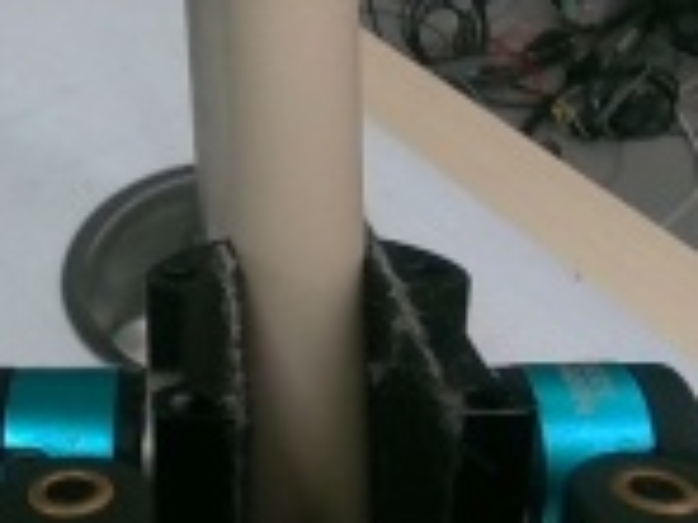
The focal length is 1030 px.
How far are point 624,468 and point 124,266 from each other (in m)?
0.409

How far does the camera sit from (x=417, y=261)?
10.4 cm

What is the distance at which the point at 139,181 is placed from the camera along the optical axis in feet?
1.669

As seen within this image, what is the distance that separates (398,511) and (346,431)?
0.56 inches

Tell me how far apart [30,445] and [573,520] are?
4.0 centimetres

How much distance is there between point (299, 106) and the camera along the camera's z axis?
3.91 inches

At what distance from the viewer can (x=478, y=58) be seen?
1720 millimetres

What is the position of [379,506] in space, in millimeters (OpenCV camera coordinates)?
(3, 24, 100)

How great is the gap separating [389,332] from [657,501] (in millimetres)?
30

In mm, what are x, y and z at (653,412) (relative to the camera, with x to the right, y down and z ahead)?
(23, 12, 82)

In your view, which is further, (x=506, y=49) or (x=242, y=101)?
(x=506, y=49)

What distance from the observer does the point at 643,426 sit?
0.265 feet

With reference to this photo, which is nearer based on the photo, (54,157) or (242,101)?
(242,101)

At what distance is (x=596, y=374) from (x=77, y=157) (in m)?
0.470

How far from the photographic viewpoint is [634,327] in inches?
18.41

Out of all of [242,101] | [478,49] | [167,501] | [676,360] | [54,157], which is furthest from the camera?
[478,49]

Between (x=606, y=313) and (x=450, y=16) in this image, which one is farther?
(x=450, y=16)

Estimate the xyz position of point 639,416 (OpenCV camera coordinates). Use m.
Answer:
(0.021, 0.012, 0.081)

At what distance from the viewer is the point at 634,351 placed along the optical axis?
1.500ft

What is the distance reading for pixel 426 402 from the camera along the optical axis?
8.2 cm

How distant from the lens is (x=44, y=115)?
546 millimetres

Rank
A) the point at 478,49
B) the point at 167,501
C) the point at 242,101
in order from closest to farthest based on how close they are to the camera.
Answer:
the point at 167,501
the point at 242,101
the point at 478,49

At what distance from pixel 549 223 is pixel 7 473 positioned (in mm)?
482
